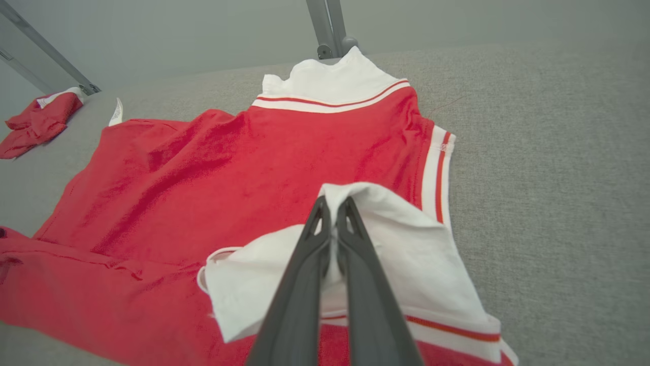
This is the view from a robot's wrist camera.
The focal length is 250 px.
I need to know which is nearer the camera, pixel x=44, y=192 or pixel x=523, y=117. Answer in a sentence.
It looks like pixel x=523, y=117 is nearer.
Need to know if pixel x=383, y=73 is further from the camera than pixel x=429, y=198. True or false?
True
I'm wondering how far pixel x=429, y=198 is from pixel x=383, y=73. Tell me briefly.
Around 6.3 inches, point to point.
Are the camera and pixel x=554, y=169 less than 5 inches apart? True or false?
False
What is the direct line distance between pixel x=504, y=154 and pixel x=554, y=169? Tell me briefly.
Close to 1.3 inches.
